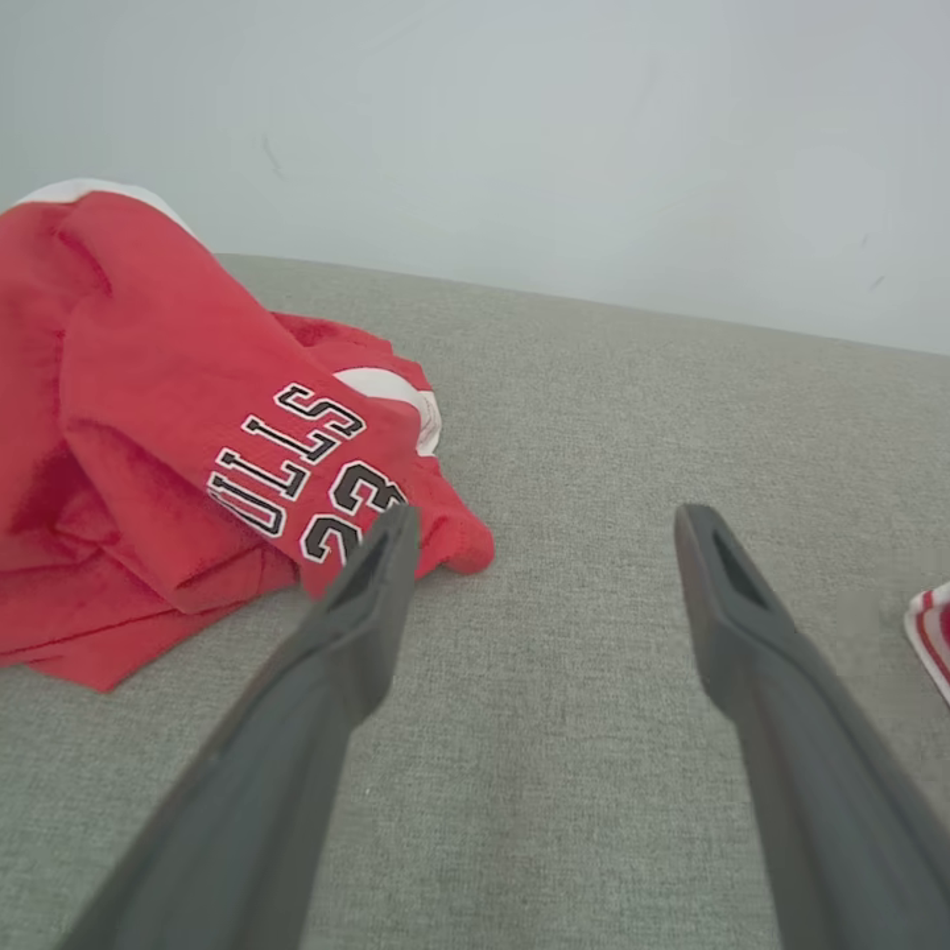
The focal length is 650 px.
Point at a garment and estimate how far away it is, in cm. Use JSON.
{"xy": [133, 443], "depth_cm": 18.2}
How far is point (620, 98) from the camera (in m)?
0.527
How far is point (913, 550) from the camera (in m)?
0.278
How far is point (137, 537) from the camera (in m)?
0.182
